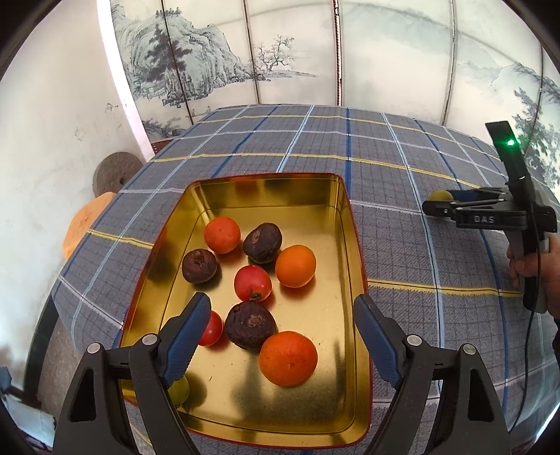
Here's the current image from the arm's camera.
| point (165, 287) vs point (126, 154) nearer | Point (165, 287). |
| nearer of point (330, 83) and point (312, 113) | Point (312, 113). |
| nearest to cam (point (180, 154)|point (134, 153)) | Point (180, 154). |
